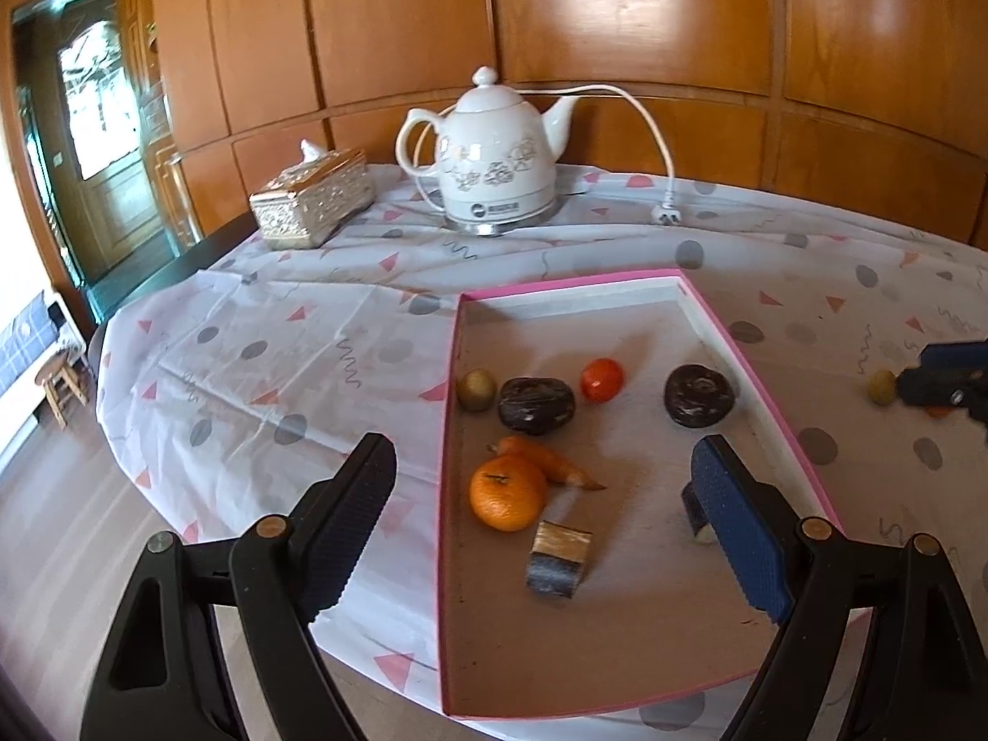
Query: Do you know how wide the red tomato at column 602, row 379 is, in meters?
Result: 0.028 meters
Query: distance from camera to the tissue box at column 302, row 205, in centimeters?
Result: 50.1 centimeters
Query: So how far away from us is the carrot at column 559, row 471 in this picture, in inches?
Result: 8.7 inches
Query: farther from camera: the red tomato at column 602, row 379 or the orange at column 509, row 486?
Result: the red tomato
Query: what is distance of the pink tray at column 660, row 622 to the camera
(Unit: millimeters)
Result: 157 millimeters
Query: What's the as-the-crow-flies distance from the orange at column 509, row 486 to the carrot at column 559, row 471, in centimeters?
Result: 3.9 centimeters
